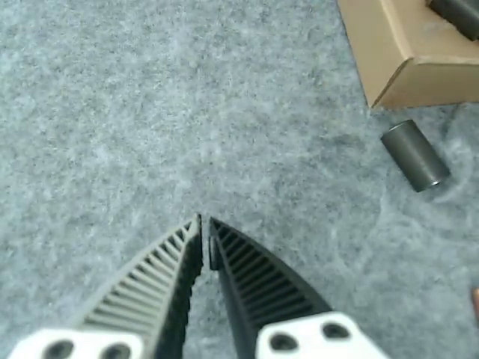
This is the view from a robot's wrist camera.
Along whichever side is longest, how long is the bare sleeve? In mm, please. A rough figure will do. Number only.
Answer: 32
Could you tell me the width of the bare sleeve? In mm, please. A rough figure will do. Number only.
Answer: 17
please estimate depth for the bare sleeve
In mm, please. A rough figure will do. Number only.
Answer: 157
